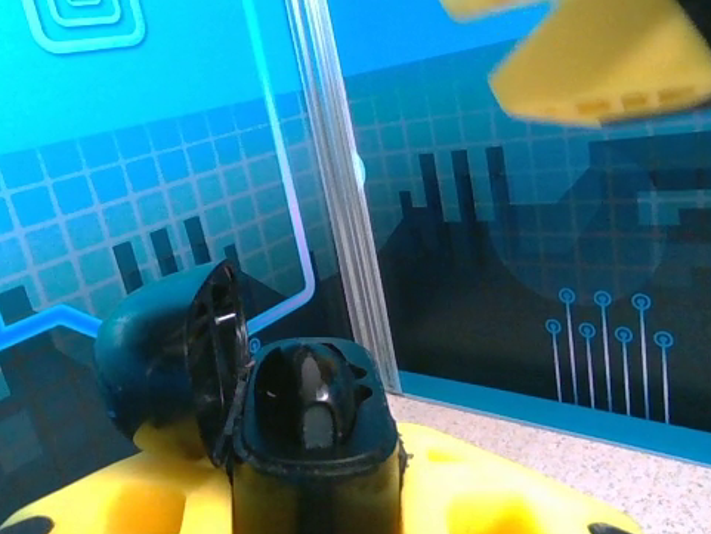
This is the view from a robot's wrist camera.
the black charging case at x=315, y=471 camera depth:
2.4 inches
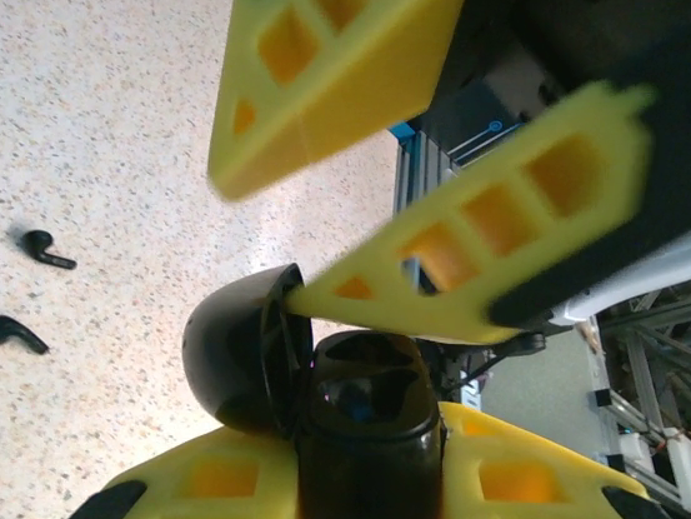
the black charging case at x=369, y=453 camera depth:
2.4 inches
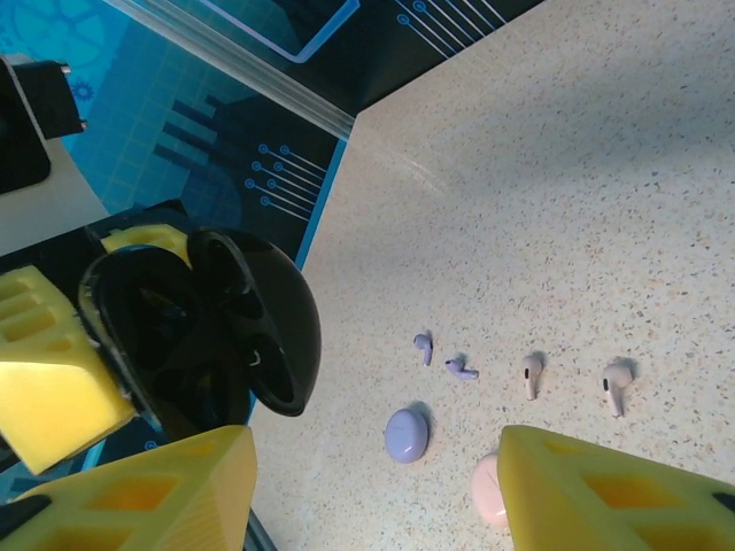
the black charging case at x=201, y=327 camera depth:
3.9 inches
